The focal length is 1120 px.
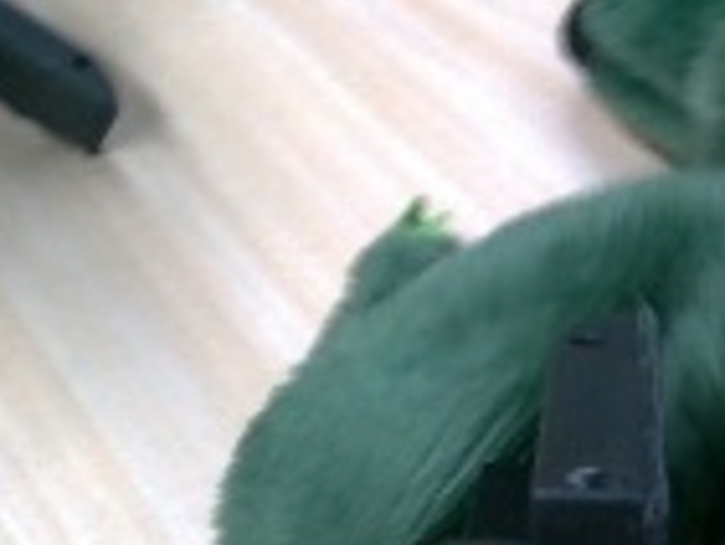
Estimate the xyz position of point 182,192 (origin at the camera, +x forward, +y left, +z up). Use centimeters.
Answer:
(24.8, 3.6, 1.6)

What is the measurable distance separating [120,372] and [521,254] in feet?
0.375

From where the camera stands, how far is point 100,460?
0.210m

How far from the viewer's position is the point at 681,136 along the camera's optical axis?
0.662ft

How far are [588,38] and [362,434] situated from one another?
4.65 inches

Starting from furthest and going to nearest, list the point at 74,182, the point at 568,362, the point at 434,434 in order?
the point at 74,182
the point at 434,434
the point at 568,362

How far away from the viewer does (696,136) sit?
181 mm

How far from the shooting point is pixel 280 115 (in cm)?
25.4

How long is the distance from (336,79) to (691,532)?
0.168 meters

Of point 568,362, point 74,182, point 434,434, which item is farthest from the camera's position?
point 74,182

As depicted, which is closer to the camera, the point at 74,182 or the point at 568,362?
the point at 568,362

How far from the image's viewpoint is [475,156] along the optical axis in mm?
233

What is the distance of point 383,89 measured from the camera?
25.2 cm

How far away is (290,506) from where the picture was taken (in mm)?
129

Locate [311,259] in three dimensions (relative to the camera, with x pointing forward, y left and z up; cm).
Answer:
(22.6, 0.9, 0.2)

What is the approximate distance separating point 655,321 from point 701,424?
1.1cm

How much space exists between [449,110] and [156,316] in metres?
0.073

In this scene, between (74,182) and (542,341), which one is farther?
(74,182)

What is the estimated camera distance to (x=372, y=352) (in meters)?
0.131

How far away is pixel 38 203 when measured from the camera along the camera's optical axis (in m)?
0.256

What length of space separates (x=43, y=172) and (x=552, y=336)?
0.170 m

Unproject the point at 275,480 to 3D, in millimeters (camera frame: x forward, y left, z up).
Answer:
(134, 10, -24)

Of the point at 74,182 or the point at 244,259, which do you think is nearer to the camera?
the point at 244,259
